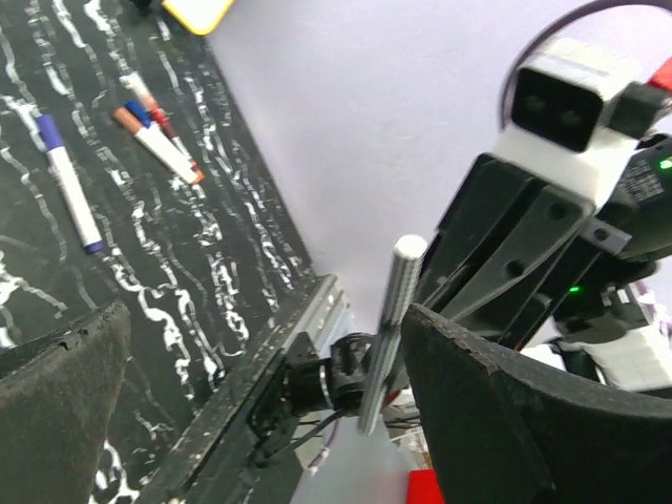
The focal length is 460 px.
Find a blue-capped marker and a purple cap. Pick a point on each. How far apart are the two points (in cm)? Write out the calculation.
Blue-capped marker: at (61, 165), depth ≈ 38.3 cm
Purple cap: at (48, 131), depth ≈ 38.2 cm
Gap in the image plane ≈ 3.0 cm
Depth gap = 38.3 - 38.2 = 0.1 cm
Distance = sqrt(gap in the image plane^2 + depth gap^2) = sqrt(3.0^2 + 0.1^2) = 3.0 cm
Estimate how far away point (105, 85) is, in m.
0.473
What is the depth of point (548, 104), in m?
0.209
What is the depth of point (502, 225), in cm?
22.3
